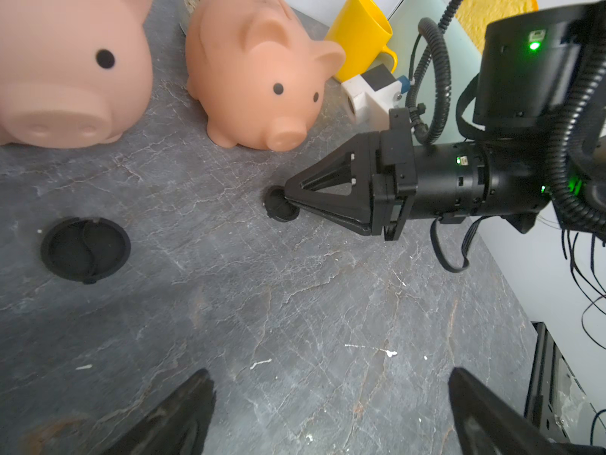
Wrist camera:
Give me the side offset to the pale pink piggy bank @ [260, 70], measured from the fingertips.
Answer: 47 millimeters to the left
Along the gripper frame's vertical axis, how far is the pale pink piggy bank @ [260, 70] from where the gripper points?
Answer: 101 millimeters up
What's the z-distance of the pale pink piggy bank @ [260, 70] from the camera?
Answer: about 174 millimeters
